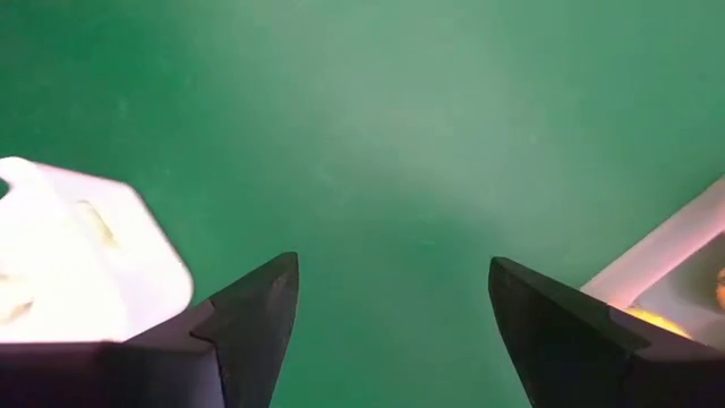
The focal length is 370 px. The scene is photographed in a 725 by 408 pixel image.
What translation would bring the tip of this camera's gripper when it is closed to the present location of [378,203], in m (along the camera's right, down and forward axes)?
(0.000, -0.020, 0.160)

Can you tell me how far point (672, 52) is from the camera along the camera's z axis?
0.777ft

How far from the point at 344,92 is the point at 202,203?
142 mm

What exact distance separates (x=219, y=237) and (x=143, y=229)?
0.175ft

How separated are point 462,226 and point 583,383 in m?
0.195

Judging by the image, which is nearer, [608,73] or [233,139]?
[608,73]

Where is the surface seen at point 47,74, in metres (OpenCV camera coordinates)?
(-0.274, -0.113, 0.314)

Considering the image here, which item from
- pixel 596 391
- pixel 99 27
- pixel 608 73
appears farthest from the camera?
pixel 99 27

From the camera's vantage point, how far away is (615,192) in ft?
0.799

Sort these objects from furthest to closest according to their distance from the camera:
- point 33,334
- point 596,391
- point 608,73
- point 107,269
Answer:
point 33,334 → point 608,73 → point 107,269 → point 596,391

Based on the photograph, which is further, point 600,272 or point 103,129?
point 103,129

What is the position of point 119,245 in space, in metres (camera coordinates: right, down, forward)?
(-0.162, 0.026, 0.241)

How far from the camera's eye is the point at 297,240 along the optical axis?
0.280 metres

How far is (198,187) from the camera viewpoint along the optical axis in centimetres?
29.2

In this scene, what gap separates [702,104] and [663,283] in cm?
11.8

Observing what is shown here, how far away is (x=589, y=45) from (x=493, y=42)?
63mm

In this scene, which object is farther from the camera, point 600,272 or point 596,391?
point 600,272

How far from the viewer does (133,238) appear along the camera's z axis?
25.5 cm

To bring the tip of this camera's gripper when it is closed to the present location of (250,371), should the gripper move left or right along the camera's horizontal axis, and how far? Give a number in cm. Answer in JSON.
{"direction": "left", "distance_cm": 3.3}

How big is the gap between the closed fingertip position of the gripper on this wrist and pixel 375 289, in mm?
167

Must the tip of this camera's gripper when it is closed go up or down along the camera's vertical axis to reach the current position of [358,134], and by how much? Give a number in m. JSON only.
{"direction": "up", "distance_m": 0.071}

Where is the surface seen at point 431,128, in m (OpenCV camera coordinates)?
(0.047, -0.055, 0.262)

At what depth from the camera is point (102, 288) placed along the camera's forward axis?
0.304m

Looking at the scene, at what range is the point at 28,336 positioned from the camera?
0.896ft

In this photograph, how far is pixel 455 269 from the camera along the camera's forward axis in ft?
0.858

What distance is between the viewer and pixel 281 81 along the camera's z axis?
0.280 meters

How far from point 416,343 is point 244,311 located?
0.730 feet
